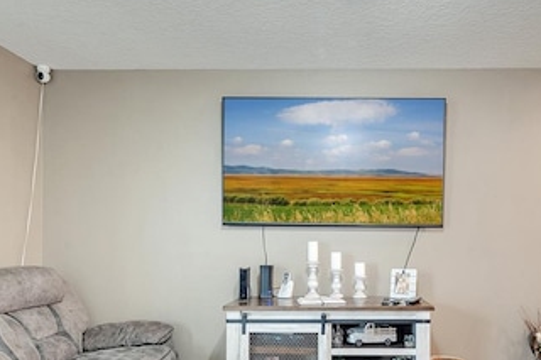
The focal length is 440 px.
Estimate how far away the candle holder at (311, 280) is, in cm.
329.4
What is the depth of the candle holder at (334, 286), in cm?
326.8
